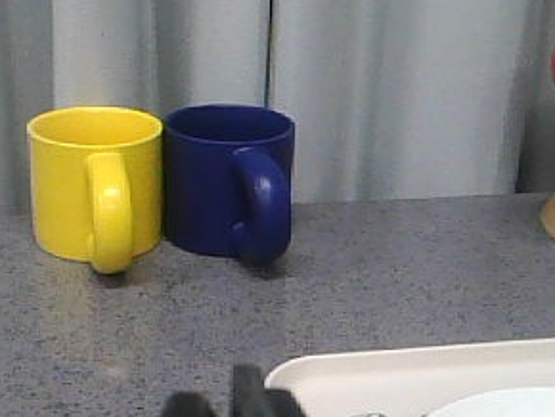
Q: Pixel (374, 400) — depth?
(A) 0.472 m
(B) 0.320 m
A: A
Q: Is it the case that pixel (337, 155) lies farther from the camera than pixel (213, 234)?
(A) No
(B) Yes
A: B
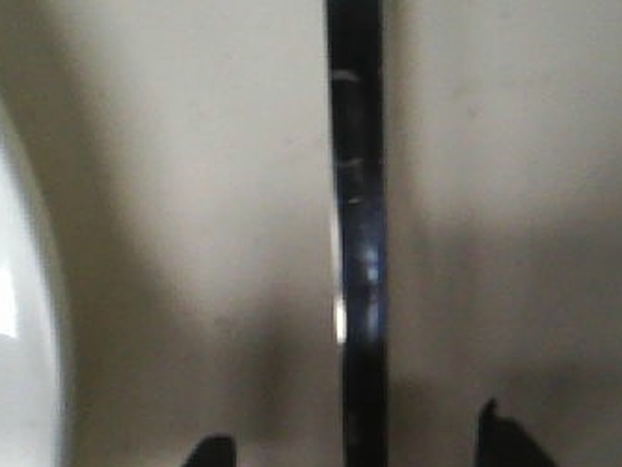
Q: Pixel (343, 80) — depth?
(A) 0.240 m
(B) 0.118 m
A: B
